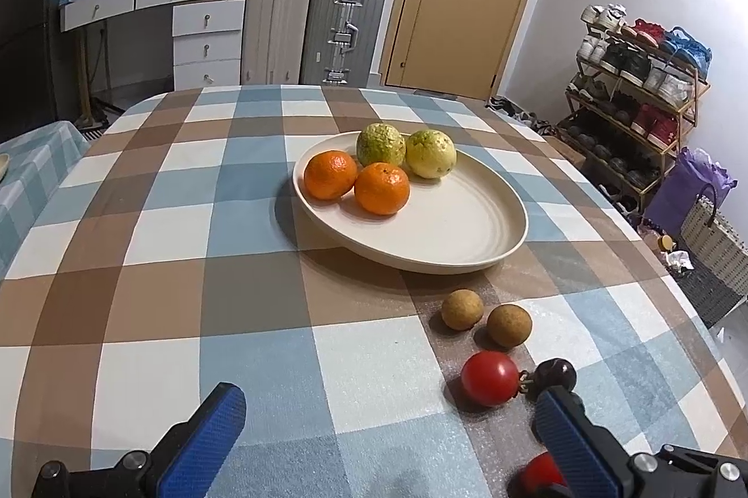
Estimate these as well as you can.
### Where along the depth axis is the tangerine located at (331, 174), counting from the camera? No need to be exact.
24 centimeters, roughly.

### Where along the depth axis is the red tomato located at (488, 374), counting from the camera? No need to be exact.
17 centimeters, roughly.

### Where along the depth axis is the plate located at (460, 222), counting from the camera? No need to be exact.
29 centimeters, roughly.

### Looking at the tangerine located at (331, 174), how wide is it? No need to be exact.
4 centimeters wide.

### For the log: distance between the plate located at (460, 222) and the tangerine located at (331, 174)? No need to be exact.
Roughly 11 centimeters in a straight line.

